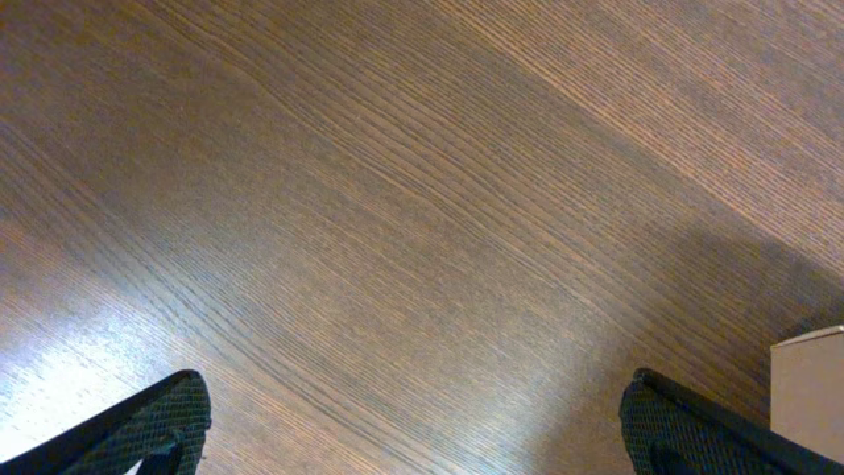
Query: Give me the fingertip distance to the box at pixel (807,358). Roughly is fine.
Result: approx. 264 millimetres
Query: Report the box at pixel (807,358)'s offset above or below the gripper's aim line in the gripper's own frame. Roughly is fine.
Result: down 94 millimetres
